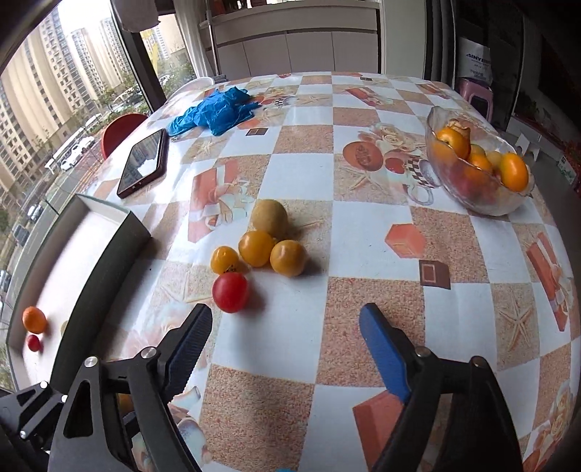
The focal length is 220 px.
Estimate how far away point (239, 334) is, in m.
0.126
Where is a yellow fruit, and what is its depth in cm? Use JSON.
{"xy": [255, 246], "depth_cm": 13.8}
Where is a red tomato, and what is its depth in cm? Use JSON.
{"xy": [231, 285], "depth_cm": 12.4}
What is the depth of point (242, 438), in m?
0.090
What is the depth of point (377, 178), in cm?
17.9
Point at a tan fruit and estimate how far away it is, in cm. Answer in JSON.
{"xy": [269, 217], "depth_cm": 14.4}
